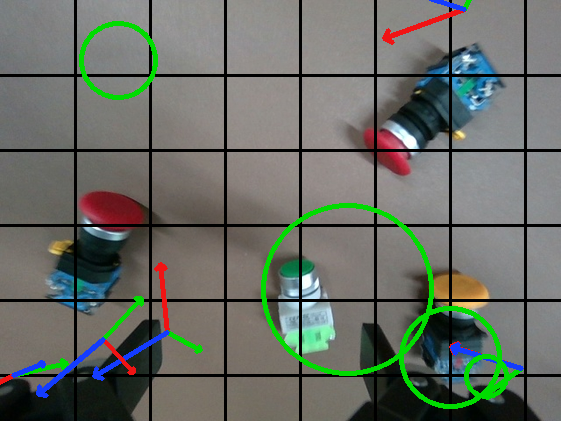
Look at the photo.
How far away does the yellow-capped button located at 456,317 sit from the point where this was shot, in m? 0.238 m
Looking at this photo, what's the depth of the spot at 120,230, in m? 0.208 m
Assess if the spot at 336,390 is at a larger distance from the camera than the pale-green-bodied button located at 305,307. yes
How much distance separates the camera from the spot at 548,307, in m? 0.275 m
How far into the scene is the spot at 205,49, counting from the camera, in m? 0.207 m
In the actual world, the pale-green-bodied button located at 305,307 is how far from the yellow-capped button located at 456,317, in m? 0.107 m
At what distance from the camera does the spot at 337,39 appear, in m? 0.208 m
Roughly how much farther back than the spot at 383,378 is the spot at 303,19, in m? 0.088 m
